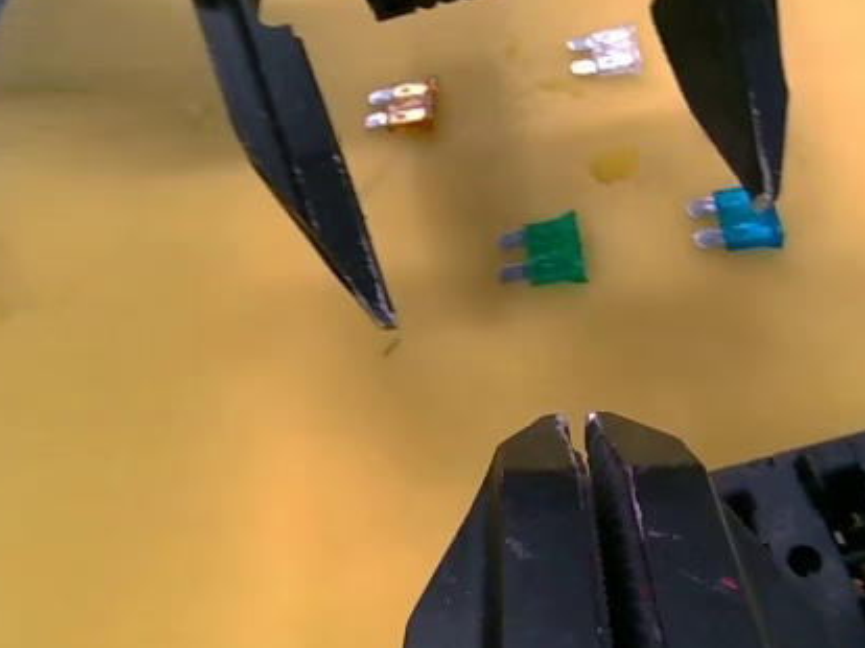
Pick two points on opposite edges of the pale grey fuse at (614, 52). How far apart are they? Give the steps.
Actual span ~ 1.8 cm
Edge pixels: (573, 59), (639, 48)
Span in pixels = sqrt((639 - 573)**2 + (59 - 48)**2) = 67 px
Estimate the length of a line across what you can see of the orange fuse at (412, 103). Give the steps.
Actual span ~ 1.8 cm
Edge pixels: (370, 103), (437, 103)
Span in pixels = 437 - 370 = 67 px
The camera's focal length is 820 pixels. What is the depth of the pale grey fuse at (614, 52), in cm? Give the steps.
Depth = focal length * actual span / span in pixels = 820 * 1.8 / 67 = 22.0 cm
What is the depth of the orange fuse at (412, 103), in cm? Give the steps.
Depth = focal length * actual span / span in pixels = 820 * 1.8 / 67 = 22.0 cm
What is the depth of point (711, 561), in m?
0.068
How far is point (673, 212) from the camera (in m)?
0.194
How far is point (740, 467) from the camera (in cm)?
12.8
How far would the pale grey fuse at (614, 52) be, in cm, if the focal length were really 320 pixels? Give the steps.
Depth = focal length * actual span / span in pixels = 320 * 1.8 / 67 = 8.6 cm
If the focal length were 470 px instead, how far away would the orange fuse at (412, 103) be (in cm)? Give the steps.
Depth = focal length * actual span / span in pixels = 470 * 1.8 / 67 = 12.6 cm
